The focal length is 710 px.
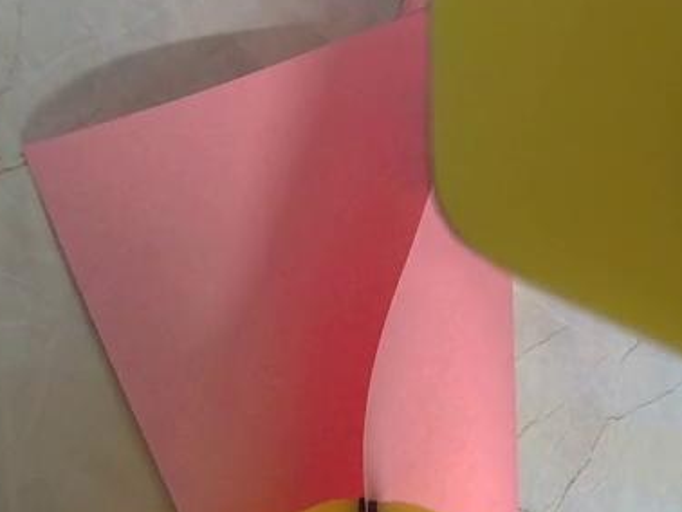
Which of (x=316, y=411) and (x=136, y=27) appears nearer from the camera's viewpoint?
(x=136, y=27)

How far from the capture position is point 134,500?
0.087 m

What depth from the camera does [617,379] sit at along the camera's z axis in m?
0.182

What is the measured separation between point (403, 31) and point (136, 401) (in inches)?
2.67

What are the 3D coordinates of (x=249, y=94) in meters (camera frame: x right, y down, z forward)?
(-0.012, -0.021, 0.094)

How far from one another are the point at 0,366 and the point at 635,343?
0.163 m

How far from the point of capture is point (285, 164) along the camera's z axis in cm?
9.8

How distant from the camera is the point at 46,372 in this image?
79 mm

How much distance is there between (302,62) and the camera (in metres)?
0.100

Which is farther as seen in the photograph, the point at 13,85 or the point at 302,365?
the point at 302,365

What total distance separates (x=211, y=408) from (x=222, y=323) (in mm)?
11

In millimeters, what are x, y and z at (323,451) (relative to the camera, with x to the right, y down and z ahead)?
(-3, 29, 106)

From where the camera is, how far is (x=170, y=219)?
0.287 ft

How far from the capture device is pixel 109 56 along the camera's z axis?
0.081 m

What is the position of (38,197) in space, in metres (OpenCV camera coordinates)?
(-0.032, -0.006, 0.077)

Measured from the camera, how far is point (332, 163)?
10.3 centimetres

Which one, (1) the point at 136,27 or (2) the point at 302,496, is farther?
(2) the point at 302,496

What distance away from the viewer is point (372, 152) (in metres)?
0.106

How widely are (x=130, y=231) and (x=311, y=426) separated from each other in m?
0.040
